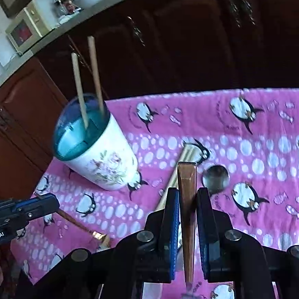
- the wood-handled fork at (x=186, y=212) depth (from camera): 4.3 inches
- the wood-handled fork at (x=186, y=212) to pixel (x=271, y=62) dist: 29.9 inches
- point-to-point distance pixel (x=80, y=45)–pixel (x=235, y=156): 37.7 inches
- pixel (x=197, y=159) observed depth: 13.0 inches
